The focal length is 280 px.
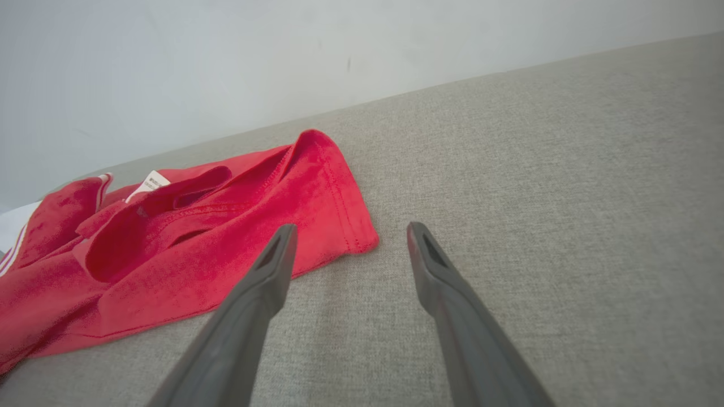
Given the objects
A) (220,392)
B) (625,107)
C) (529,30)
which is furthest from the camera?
(529,30)

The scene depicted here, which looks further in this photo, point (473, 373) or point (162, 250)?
point (162, 250)

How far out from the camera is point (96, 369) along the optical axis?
15.8 cm

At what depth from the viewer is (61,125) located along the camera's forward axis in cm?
53.5

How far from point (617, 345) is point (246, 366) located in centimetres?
12.3

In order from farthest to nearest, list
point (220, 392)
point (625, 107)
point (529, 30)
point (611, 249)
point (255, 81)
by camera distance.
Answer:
point (255, 81) → point (529, 30) → point (625, 107) → point (611, 249) → point (220, 392)

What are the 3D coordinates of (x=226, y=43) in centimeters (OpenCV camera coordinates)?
(-20.0, -26.7, 40.1)

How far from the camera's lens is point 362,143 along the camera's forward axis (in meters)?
0.240

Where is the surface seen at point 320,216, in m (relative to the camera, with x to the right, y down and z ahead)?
(-0.027, -0.005, 0.181)

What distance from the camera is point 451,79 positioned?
40.6 centimetres

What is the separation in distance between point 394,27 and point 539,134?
29.0 centimetres

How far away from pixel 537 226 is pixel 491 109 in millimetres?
122

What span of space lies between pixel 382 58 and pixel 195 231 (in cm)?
35.0

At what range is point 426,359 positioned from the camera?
0.111 metres

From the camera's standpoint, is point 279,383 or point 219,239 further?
point 219,239

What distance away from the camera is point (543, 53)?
36.9 cm

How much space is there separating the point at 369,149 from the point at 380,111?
0.243ft

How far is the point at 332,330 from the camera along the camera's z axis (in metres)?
0.131

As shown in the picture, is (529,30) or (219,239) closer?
(219,239)

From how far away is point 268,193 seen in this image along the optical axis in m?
0.193

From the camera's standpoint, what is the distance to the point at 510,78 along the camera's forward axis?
246 mm

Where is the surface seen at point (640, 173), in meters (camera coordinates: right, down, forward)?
(0.141, -0.025, 0.135)

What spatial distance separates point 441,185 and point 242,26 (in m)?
0.398
